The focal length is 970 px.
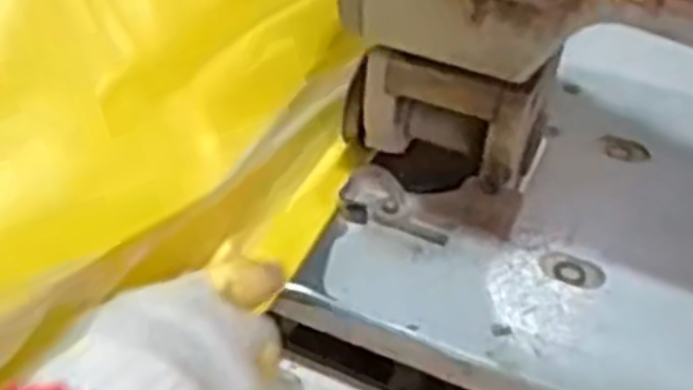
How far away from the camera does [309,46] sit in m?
0.465

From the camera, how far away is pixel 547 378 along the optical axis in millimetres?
386

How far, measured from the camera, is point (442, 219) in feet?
1.478

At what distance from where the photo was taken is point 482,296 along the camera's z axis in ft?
1.360

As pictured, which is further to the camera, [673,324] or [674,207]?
[674,207]

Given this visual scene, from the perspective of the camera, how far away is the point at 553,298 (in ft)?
1.376

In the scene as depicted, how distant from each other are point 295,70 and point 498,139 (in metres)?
0.101

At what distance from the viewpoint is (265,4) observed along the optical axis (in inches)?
18.89

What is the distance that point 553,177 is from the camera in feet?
1.606

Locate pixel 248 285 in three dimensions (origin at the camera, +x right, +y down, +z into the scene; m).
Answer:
(-0.040, 0.037, 0.388)

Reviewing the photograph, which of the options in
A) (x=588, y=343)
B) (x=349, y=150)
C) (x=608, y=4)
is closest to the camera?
(x=608, y=4)

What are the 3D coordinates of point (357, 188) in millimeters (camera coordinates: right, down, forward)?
(5, -3, 452)

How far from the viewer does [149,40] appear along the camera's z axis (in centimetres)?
45.2

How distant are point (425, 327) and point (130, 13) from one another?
8.06 inches

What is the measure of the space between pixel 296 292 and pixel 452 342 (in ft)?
0.225

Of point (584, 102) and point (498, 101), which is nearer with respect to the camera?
point (498, 101)

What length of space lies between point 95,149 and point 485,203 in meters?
0.183

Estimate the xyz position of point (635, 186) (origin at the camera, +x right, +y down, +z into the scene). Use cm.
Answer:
(14.1, -0.4, 49.0)

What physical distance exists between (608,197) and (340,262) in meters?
0.146

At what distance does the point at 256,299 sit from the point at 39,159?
0.334 ft

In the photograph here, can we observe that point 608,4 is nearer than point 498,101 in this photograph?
Yes

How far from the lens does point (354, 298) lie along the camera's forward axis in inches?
16.15

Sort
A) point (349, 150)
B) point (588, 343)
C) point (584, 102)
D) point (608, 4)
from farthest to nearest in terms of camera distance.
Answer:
point (584, 102)
point (349, 150)
point (588, 343)
point (608, 4)
